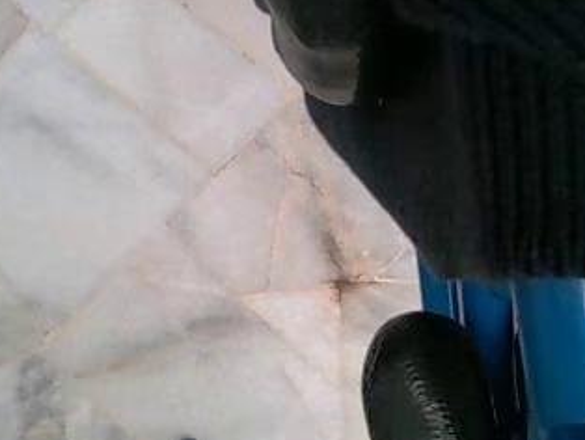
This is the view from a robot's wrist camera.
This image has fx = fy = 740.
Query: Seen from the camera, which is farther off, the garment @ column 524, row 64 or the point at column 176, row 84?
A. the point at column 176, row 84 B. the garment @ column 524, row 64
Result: A
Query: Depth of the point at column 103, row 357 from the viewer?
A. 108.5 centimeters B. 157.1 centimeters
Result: A
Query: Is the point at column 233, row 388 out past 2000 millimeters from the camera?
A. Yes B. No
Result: B
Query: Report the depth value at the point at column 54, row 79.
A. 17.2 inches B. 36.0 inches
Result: B
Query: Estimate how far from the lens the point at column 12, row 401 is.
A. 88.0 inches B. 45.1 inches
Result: B
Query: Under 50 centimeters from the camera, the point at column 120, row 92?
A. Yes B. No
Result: B
